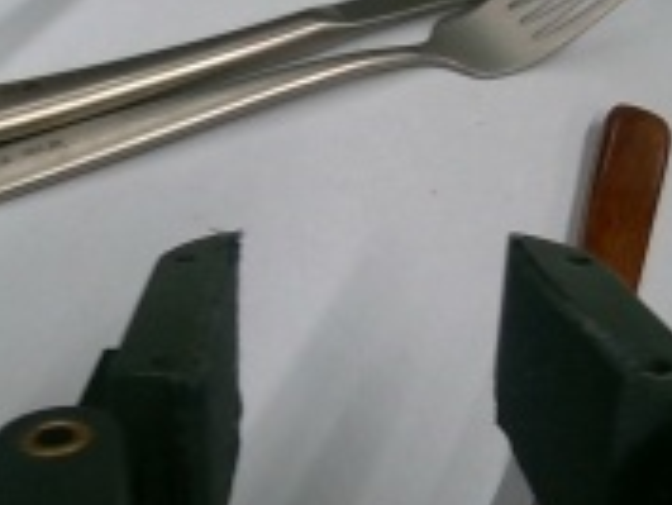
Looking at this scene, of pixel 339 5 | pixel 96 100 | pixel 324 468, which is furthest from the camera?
pixel 339 5

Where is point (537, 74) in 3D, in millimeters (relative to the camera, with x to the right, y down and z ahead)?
(51, -45, 211)

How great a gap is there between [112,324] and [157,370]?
85mm

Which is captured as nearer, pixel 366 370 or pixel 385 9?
pixel 366 370

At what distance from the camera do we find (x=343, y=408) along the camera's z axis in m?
0.152

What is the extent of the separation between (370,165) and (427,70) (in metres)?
0.035

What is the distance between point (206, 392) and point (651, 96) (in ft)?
0.575

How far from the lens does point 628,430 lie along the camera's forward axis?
0.071m

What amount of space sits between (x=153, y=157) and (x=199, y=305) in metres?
0.098

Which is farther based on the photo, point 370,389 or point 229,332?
point 370,389

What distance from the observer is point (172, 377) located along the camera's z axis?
7.1cm

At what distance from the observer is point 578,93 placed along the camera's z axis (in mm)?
210

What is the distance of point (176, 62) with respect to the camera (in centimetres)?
18.3

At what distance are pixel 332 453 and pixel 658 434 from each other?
0.083m

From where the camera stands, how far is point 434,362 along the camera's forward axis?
0.528 ft

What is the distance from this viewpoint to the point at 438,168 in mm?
188

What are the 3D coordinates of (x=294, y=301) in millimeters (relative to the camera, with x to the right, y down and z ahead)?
(-8, 10, 162)

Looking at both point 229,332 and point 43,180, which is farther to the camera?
point 43,180

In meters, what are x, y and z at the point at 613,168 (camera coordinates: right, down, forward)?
(0.062, -0.019, 0.189)

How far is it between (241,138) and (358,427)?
70 mm

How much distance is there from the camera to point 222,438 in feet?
0.275

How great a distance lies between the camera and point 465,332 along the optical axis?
0.544ft

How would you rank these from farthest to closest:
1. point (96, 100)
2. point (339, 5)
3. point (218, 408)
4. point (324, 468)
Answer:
point (339, 5) > point (96, 100) > point (324, 468) > point (218, 408)
